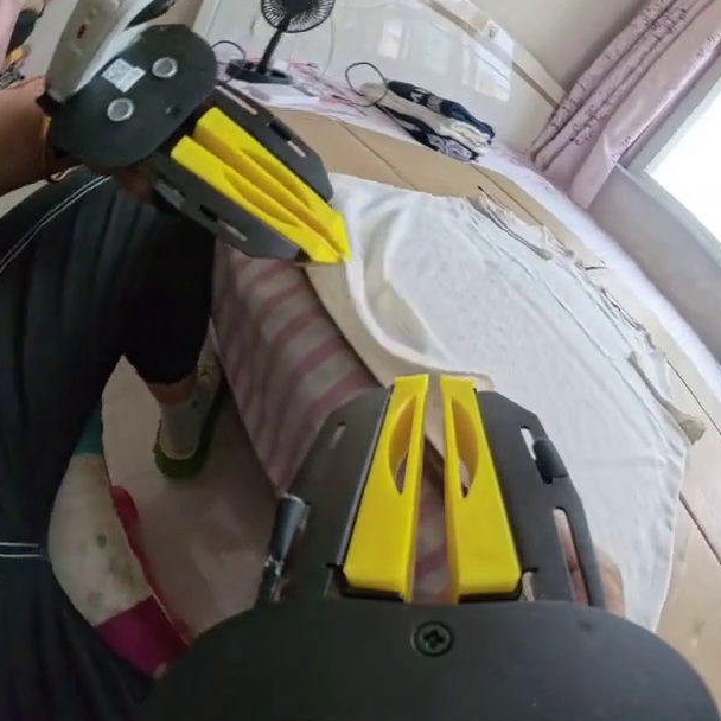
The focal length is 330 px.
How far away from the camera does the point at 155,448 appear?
0.860m

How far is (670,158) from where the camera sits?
1756 mm

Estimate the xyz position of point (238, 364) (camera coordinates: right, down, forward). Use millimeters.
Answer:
(-199, 4, 533)

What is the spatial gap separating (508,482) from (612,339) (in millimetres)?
707

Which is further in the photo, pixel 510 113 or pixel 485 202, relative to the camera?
pixel 510 113

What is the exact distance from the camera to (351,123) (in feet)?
2.732

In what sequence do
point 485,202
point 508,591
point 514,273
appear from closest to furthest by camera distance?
point 508,591
point 514,273
point 485,202

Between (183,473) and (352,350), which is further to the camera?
(183,473)

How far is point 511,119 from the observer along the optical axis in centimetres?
201.7

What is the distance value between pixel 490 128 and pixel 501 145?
109.0cm

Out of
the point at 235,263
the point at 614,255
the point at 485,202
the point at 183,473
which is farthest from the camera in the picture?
the point at 614,255

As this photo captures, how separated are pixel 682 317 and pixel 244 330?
2823mm

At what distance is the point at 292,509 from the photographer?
7.4cm

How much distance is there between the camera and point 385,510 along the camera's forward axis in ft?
0.234

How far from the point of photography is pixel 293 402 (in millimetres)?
377

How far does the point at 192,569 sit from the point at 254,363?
2.253 feet

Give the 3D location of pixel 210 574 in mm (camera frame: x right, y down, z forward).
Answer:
(-433, 551, 744)

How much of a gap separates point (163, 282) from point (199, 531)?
0.684 meters

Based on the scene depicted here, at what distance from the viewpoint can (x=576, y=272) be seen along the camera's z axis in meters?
0.782

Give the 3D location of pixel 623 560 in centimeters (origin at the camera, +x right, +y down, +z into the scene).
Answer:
(25.8, 20.4, 22.4)

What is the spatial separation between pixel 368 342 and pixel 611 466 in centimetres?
32.8

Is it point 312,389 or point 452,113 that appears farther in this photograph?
point 452,113

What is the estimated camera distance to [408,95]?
3.690 feet
